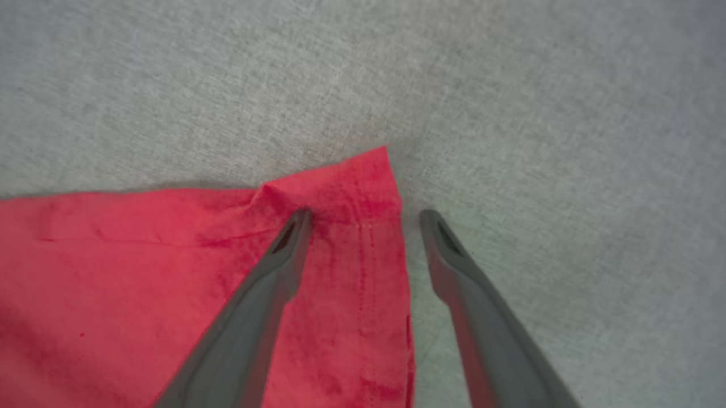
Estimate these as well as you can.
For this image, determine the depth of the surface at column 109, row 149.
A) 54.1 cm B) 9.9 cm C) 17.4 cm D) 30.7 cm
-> B
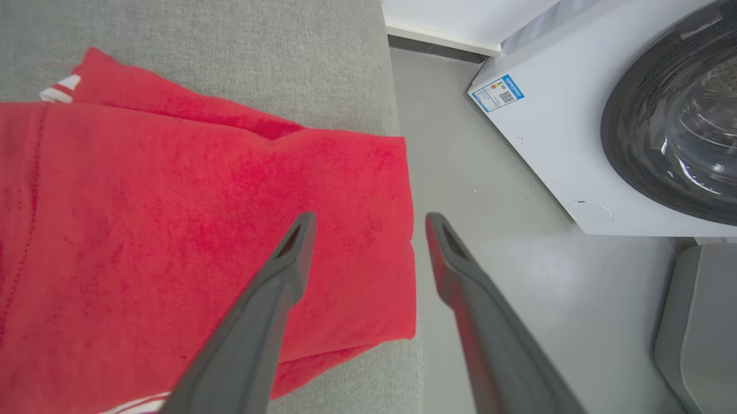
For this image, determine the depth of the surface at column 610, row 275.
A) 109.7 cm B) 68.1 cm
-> A
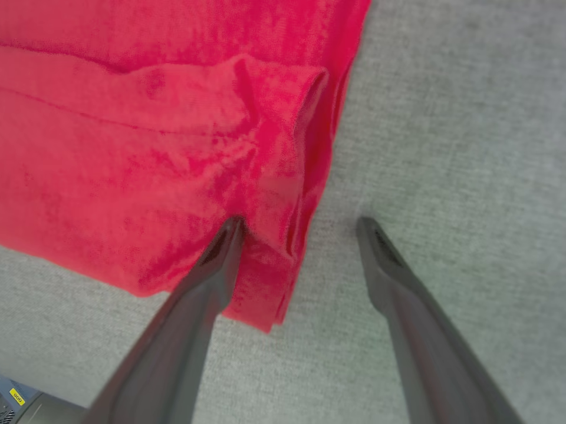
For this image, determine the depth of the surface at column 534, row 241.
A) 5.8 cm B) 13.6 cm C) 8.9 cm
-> C
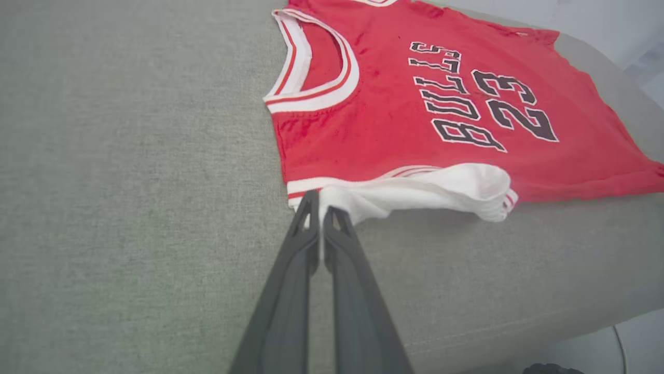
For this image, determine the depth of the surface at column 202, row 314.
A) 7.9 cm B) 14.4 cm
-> B
